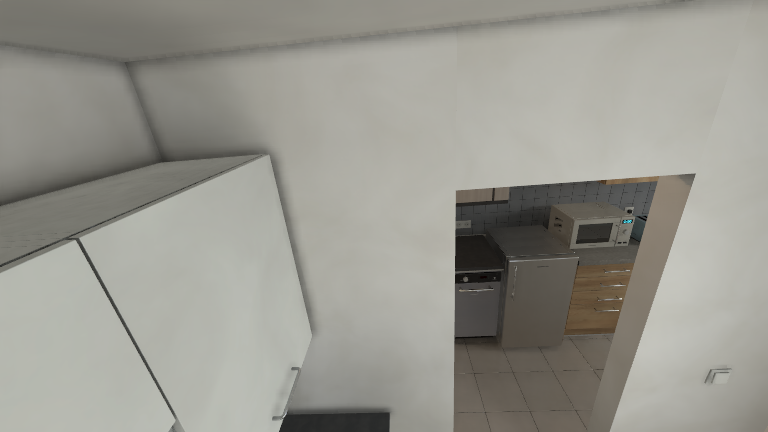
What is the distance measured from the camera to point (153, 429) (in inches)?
17.19

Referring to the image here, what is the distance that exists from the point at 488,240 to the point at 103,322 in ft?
9.258

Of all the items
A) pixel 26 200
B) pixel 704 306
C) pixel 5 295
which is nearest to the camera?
pixel 5 295

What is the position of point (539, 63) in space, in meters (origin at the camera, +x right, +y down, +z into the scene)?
(0.431, -0.422, 0.786)

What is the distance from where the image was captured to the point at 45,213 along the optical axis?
466mm

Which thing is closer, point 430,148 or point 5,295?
point 5,295

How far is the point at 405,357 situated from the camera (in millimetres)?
1223

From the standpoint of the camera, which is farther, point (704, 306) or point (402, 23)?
point (704, 306)

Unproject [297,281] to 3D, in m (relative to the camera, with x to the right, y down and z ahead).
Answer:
(-0.320, 0.243, 1.052)

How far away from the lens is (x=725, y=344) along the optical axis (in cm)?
113.6

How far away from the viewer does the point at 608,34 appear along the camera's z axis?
755 mm

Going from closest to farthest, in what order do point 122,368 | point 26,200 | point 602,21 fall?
point 122,368, point 26,200, point 602,21

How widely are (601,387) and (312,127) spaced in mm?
1786

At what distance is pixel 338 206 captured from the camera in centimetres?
96.8

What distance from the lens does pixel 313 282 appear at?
109.1 cm

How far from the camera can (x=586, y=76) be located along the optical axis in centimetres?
79.4

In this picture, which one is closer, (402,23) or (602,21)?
(402,23)

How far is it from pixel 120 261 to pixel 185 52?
651mm

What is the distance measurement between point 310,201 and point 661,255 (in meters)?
1.265

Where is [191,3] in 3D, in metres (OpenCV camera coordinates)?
(-0.303, -0.334, 0.447)

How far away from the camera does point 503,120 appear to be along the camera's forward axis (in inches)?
33.30

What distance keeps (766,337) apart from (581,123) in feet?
3.996

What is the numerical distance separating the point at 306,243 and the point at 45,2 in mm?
770
